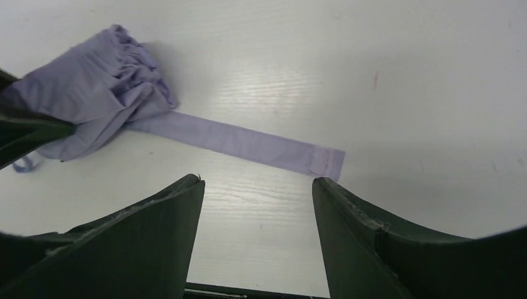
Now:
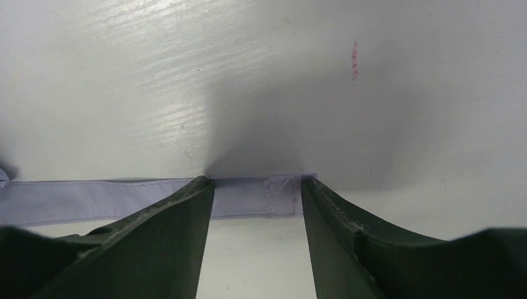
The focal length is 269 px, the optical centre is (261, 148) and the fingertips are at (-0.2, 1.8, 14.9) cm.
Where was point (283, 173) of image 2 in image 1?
[324, 145]
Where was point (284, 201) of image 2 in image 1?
[320, 164]
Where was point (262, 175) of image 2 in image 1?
[312, 143]
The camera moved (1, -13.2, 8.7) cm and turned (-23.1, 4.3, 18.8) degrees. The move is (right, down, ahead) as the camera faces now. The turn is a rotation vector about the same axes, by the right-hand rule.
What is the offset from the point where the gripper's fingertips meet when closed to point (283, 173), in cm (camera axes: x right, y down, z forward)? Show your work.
In image 1: (324, 145)
Lens distortion: small
With the camera's turn undone = (324, 145) rotated by (23.1, -4.3, -18.8) degrees = (285, 13)
Parallax in y = 13 - 173 = -160 px
Pixels from centre = 13 - 148 = -135 px
Depth = (focal length × move down - pixels from centre × move ahead) / parallax = (269 × (-13.2) - (-135) × 8.7) / (-160) = (-3550.8 - (-1174.5)) / (-160) = -2376.3 / (-160) = 14.9 cm
Right of the camera = (x - centre x) × depth / focal length = (283 - 261) × 14.9 / 269 = 1.2 cm
Down from the camera = (y - centre y) × depth / focal length = (173 - 148) × 14.9 / 269 = 1.4 cm
Offset = (right, down, depth) - fingertips = (1.2, 1.4, 14.9) - (-0.2, 1.8, 14.9) = (1.4, -0.4, 0.0) cm
Is that point where the fingertips would close? yes
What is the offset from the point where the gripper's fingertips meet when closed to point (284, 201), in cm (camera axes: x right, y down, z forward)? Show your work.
In image 1: (320, 164)
Lens distortion: small
With the camera's turn undone = (320, 164) rotated by (23.1, -4.3, -18.8) degrees = (286, 36)
Parallax in y = 36 - 201 = -165 px
Pixels from centre = 36 - 148 = -112 px
Depth = (focal length × move down - pixels from centre × move ahead) / parallax = (269 × (-13.2) - (-112) × 8.7) / (-165) = (-3550.8 - (-974.4)) / (-165) = -2576.4 / (-165) = 15.6 cm
Right of the camera = (x - centre x) × depth / focal length = (284 - 261) × 15.6 / 269 = 1.3 cm
Down from the camera = (y - centre y) × depth / focal length = (201 - 148) × 15.6 / 269 = 3.1 cm
Offset = (right, down, depth) - fingertips = (1.3, 3.1, 15.6) - (-0.2, 1.8, 14.9) = (1.5, 1.3, 0.7) cm
Is that point where the fingertips would close? maybe
